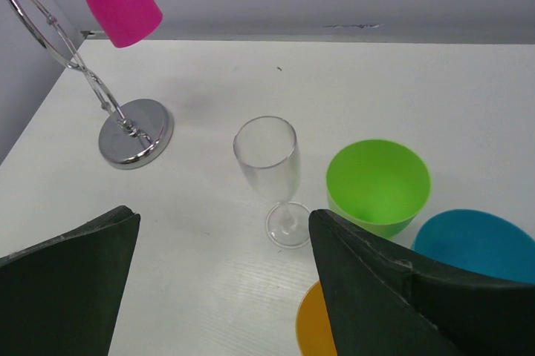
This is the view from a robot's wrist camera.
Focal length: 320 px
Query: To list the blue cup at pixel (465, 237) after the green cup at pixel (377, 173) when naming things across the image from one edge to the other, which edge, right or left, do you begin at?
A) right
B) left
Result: B
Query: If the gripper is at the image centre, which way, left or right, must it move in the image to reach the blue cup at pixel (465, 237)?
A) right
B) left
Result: A
